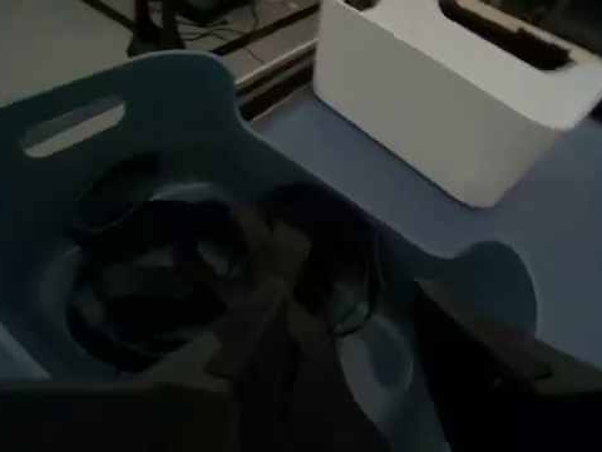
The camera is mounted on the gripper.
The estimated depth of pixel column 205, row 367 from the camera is 6.2 cm.
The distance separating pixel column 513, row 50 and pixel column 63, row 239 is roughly 48.1 cm.
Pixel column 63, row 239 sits 19.9 cm from the camera.
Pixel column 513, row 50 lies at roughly 44.9 cm from the camera.
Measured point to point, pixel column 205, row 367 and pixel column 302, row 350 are 9.8 cm apart.
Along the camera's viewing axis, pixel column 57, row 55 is 170.8 cm out.
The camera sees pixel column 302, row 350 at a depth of 15.5 cm.
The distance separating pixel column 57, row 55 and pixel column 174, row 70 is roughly 188.6 cm.
